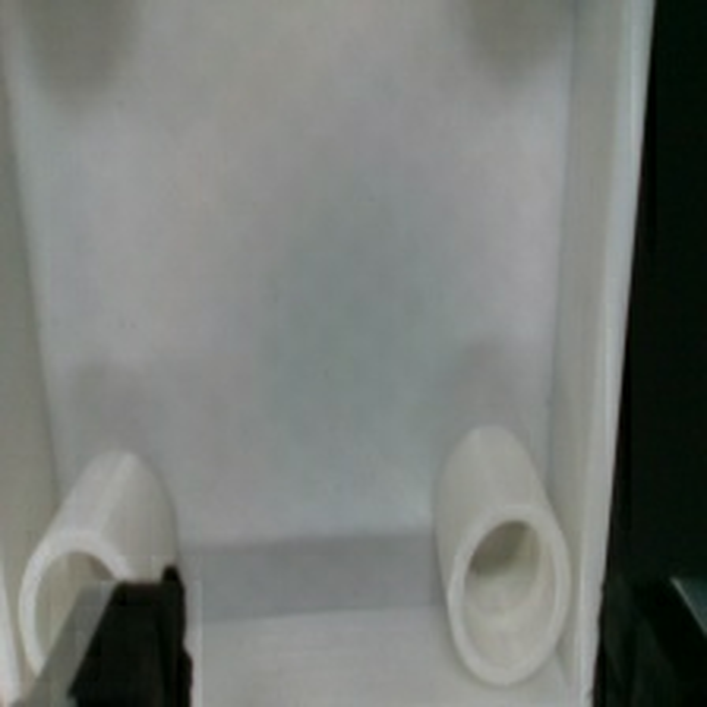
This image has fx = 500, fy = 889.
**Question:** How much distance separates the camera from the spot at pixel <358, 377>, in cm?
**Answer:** approximately 15.1 centimeters

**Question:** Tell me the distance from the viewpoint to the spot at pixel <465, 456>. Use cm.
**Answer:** approximately 15.3 centimeters

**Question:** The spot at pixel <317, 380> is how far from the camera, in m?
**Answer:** approximately 0.151 meters

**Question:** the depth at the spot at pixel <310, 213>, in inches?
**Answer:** approximately 5.6 inches

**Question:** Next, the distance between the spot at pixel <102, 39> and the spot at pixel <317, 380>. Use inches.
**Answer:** approximately 3.0 inches

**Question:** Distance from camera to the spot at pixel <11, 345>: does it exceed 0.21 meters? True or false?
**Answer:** false

